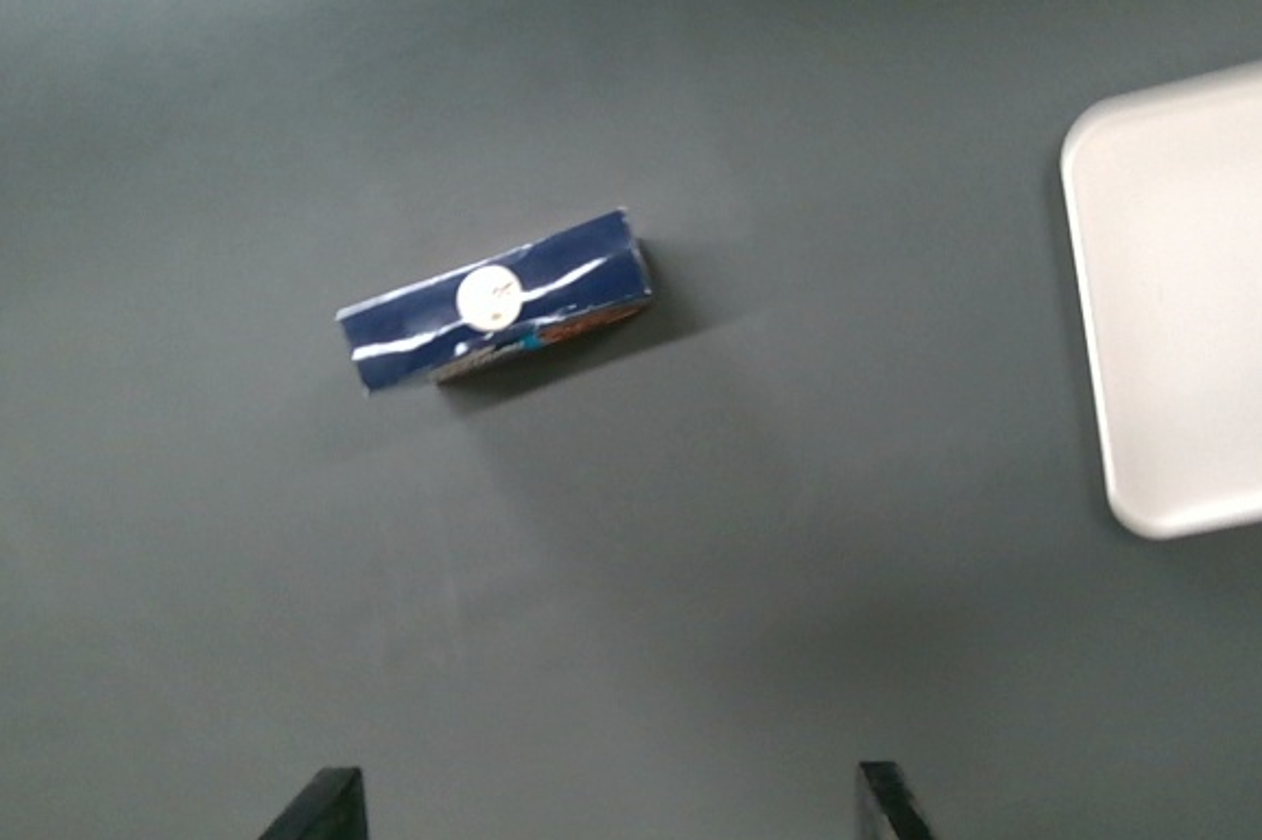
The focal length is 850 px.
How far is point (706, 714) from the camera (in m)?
0.57
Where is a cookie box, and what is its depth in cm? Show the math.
Location: (496, 304)
Endpoints: (352, 361), (639, 257)
Apparent size = sqrt((639 - 352)**2 + (361 - 257)**2) = 305 px
Physical size ~ 15.2 cm
Depth = focal length * physical size / apparent size = 850 * 15.2 / 305 = 42.4 cm
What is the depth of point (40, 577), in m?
0.57
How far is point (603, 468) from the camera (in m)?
0.55
